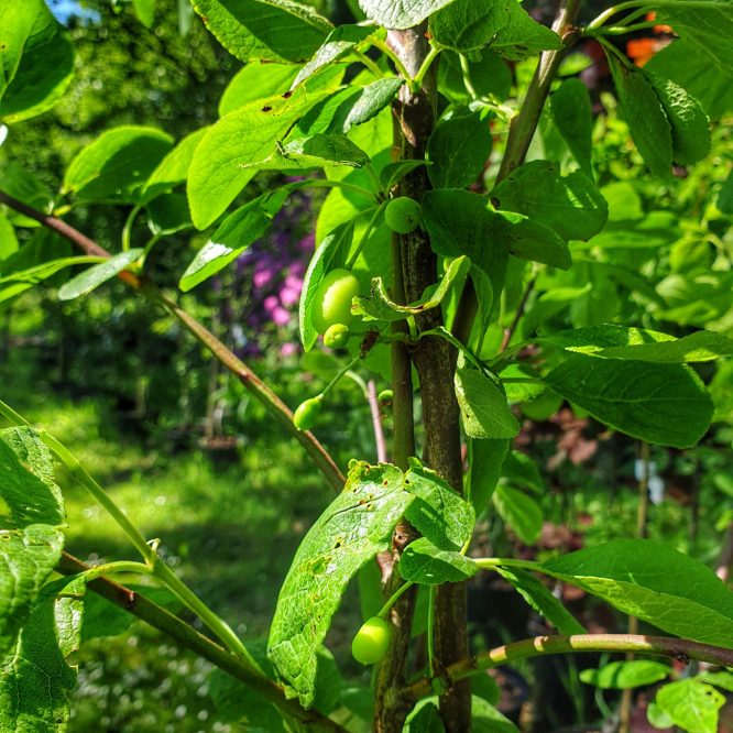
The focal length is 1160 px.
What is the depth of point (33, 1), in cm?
41.1
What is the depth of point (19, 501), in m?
0.320
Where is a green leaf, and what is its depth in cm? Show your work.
Position in the image: (331, 569)
Edge pixels: (281, 677), (384, 466)
Apparent span = sqrt((384 - 281)**2 + (677 - 466)**2) = 235 px
Actual span ~ 6.7 cm
Depth = focal length * actual span / apparent span = 1160 * 6.7 / 235 = 33.1 cm
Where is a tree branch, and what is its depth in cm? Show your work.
Position in the image: (195, 643)
Edge pixels: (61, 559), (345, 731)
Apparent span = sqrt((345 - 61)**2 + (731 - 559)**2) = 332 px
Actual span ~ 10.8 cm
Depth = focal length * actual span / apparent span = 1160 * 10.8 / 332 = 37.7 cm
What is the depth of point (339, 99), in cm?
37.9
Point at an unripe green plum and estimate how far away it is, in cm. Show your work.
Position in the image: (334, 299)
Edge pixels: (318, 332), (347, 270)
Apparent span = sqrt((347 - 318)**2 + (332 - 270)**2) = 68 px
Actual span ~ 2.1 cm
Depth = focal length * actual span / apparent span = 1160 * 2.1 / 68 = 35.8 cm
